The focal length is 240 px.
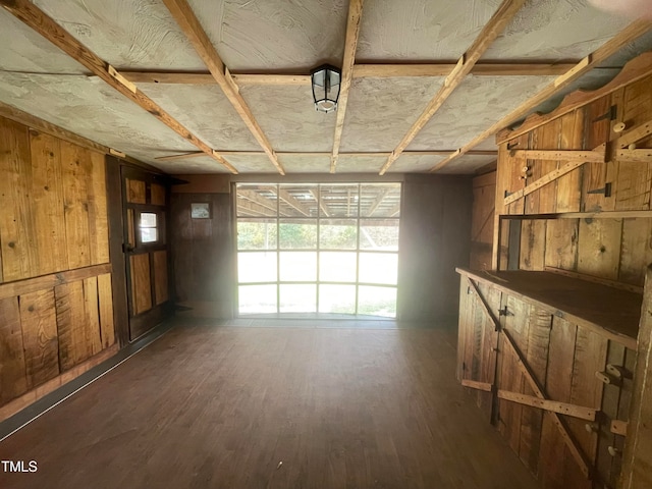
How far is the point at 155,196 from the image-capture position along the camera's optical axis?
3568 mm

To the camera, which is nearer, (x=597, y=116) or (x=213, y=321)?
(x=597, y=116)

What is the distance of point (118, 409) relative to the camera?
6.57 feet

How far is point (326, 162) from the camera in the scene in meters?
3.17

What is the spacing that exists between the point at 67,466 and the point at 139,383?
0.82m

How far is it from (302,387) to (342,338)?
3.67 feet

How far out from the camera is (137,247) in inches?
127

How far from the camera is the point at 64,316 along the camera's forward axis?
2264mm

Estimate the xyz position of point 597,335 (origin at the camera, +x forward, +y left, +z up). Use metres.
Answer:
(1.07, -1.20, -0.40)

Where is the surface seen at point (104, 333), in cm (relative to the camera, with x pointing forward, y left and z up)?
(269, 247, -99)

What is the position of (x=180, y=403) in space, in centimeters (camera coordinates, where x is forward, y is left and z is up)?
(207, 125, -137)

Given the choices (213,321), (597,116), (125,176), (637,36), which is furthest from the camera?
(213,321)

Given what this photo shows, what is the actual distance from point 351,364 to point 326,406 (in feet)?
2.32

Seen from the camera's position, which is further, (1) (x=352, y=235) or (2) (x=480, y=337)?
(1) (x=352, y=235)

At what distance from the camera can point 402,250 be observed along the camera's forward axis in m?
3.86

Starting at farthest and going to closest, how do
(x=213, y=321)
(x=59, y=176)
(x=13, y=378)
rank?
(x=213, y=321) > (x=59, y=176) > (x=13, y=378)

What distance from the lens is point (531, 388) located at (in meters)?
1.45

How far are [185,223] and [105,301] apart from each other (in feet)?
5.15

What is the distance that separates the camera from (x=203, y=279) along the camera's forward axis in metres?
4.01

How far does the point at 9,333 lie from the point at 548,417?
3702mm

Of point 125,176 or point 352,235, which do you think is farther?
point 352,235

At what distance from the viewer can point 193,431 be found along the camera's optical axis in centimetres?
179

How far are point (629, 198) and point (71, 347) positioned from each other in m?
4.28
